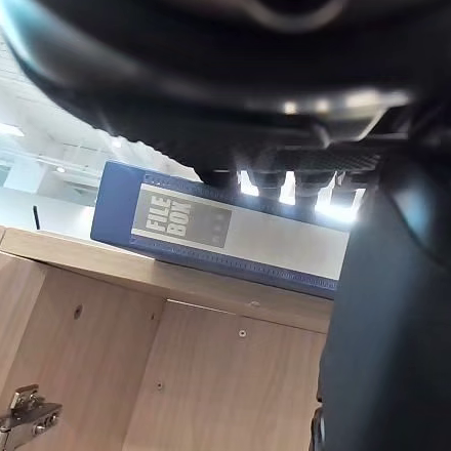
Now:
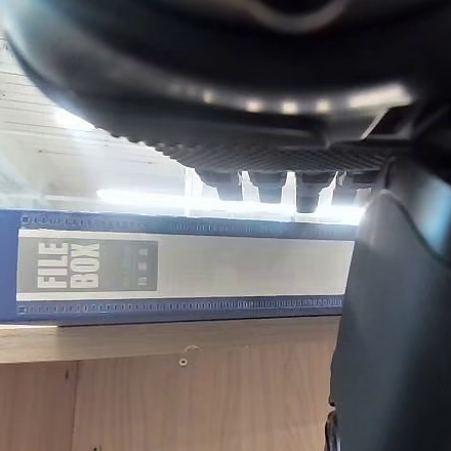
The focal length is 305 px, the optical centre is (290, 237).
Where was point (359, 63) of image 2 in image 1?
on the gripper
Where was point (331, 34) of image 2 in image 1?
on the gripper
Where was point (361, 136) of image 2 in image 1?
on the gripper
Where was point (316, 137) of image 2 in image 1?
on the gripper
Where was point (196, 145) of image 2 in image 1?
on the gripper
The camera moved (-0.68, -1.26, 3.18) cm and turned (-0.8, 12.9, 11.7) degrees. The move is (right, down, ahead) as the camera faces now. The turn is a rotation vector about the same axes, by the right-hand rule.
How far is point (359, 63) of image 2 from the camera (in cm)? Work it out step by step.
Same point in image 1: it moves with the camera, so can't triangulate
Estimated depth ≈ 4.3 cm
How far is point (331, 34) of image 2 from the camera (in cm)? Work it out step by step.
Same point in image 1: it moves with the camera, so can't triangulate
Estimated depth ≈ 4.1 cm
